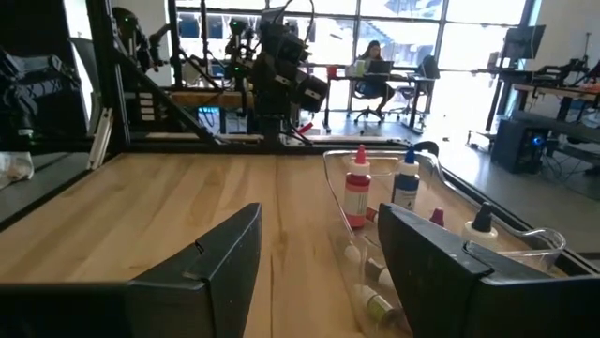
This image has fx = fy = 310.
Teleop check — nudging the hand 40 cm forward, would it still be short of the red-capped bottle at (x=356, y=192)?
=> no
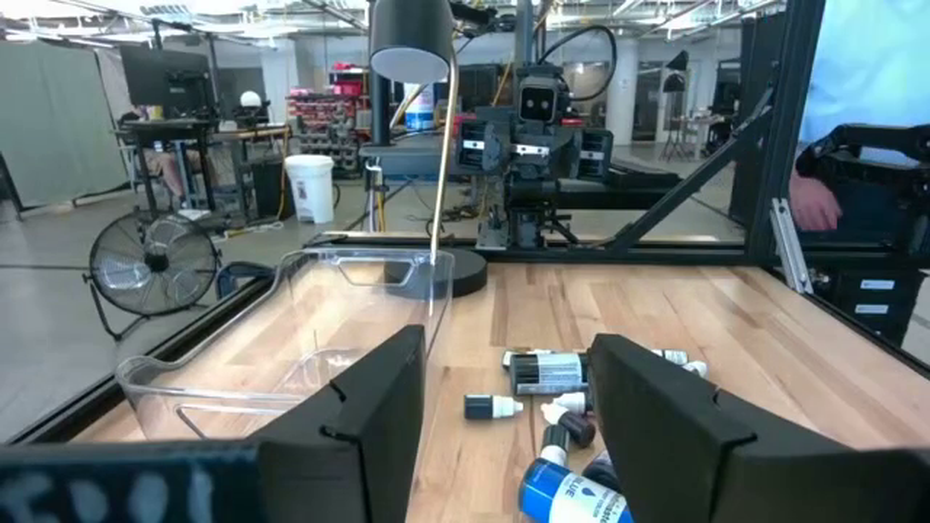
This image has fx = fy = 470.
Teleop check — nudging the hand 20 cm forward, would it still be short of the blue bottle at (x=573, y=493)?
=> no
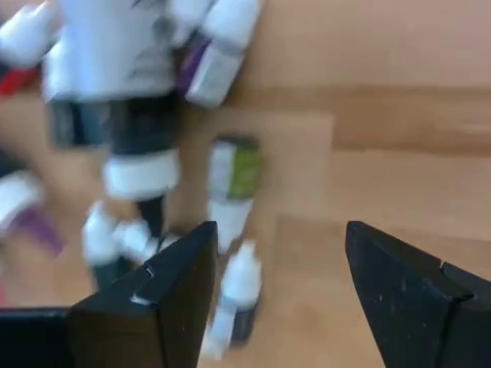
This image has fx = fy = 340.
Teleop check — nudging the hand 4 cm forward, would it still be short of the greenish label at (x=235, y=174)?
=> no
